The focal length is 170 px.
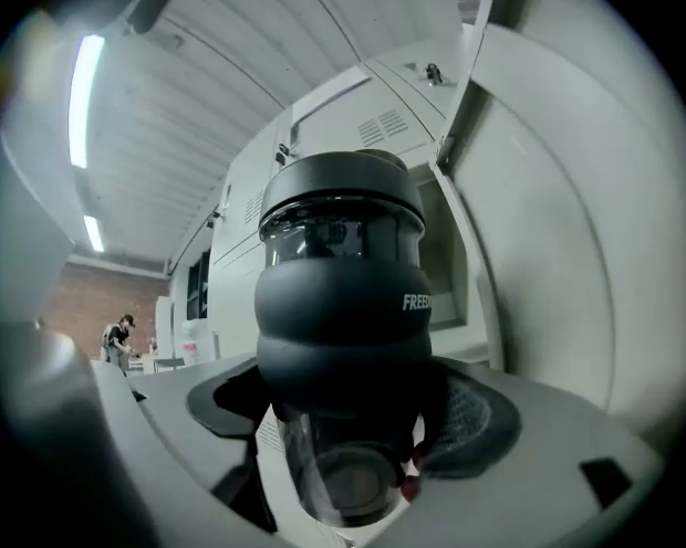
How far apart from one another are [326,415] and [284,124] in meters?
0.605

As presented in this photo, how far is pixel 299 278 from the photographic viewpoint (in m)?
0.067

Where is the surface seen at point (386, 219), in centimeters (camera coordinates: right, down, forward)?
(2.1, -2.6, 7.6)

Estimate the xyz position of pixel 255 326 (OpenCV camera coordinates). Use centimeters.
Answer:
(-15.4, 9.2, 26.8)

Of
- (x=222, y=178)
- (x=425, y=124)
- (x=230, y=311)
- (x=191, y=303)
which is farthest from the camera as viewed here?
(x=191, y=303)

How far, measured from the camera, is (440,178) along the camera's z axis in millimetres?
149

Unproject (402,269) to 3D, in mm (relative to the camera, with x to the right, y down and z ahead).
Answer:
(27, -2, 74)

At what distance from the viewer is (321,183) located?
6.9cm

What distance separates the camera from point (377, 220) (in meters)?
0.074

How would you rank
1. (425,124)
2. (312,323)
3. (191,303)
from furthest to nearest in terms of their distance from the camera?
(191,303)
(425,124)
(312,323)

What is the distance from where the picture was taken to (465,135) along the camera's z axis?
0.107 m

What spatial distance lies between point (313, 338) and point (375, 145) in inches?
10.19

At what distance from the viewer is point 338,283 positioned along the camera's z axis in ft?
0.211

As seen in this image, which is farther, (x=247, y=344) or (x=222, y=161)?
(x=222, y=161)

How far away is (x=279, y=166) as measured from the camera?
320mm

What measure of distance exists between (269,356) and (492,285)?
178 millimetres

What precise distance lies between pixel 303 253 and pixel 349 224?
24 millimetres

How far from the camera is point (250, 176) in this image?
39.3 centimetres

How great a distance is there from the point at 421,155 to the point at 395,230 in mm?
167

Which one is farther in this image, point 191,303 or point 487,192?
point 191,303

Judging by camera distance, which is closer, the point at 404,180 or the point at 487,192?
the point at 404,180

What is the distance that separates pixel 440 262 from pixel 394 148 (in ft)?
1.379

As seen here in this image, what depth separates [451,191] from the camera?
0.459 ft
